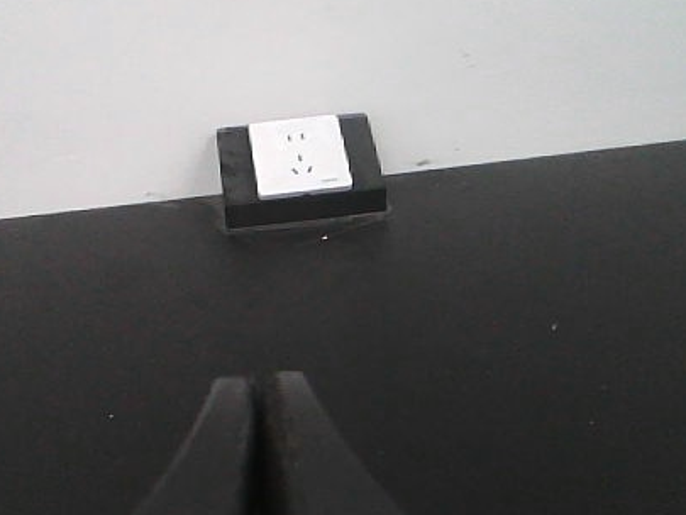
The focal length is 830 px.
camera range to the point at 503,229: 70.9 cm
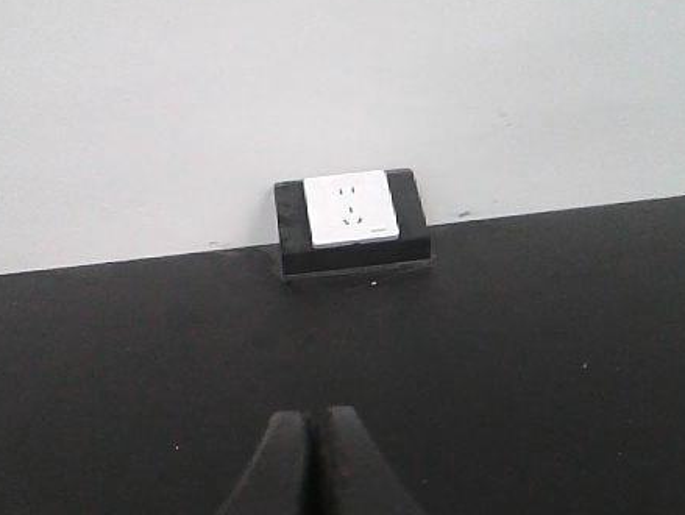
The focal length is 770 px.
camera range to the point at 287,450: 9.9 cm
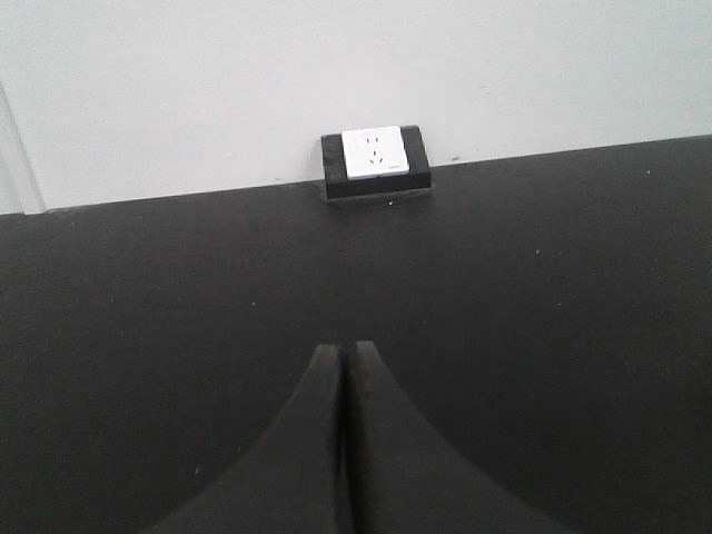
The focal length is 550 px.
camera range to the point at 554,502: 30.5 cm
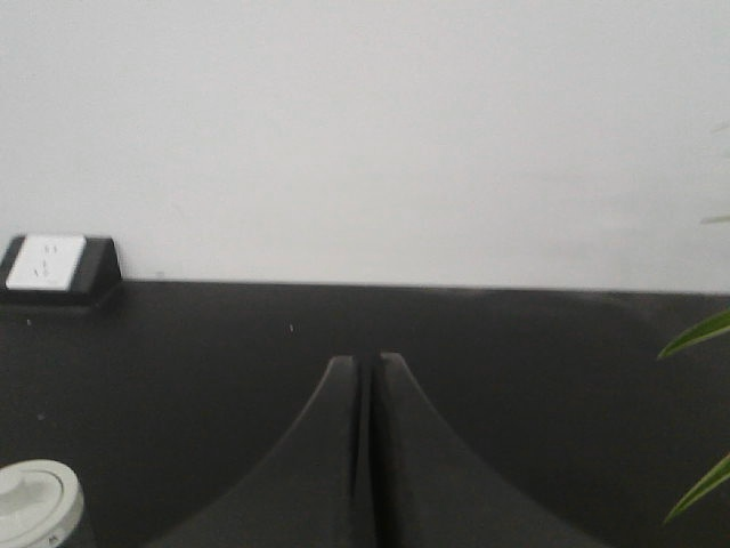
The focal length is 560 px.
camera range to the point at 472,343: 69.3 cm
